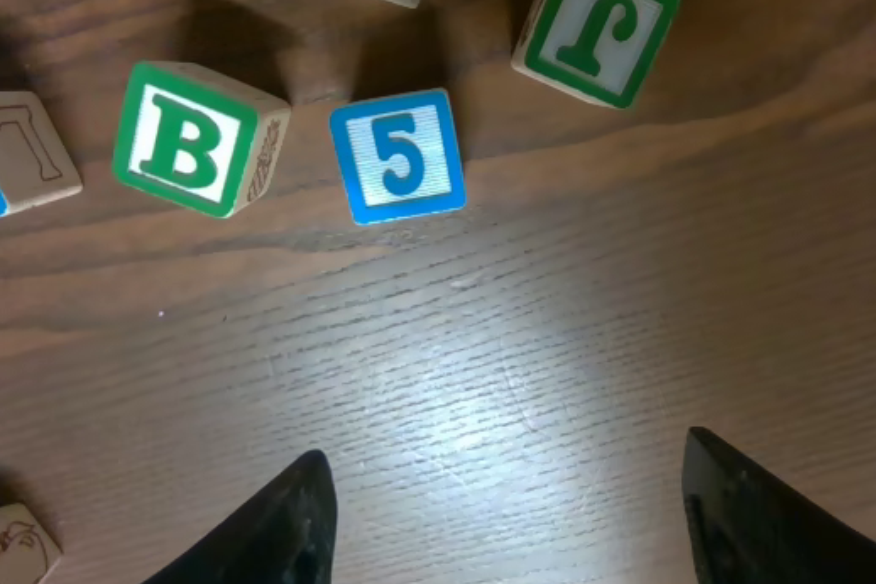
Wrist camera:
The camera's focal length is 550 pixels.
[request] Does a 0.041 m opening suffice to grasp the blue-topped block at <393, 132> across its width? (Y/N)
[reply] Y
